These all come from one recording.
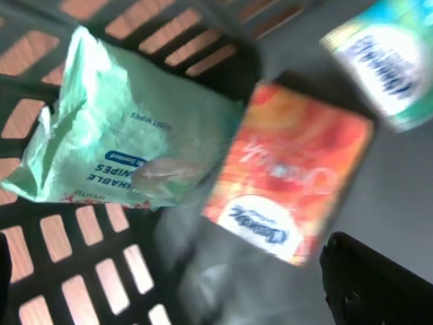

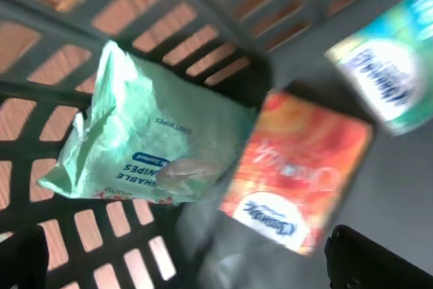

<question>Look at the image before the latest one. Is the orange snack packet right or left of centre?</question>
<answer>Right</answer>
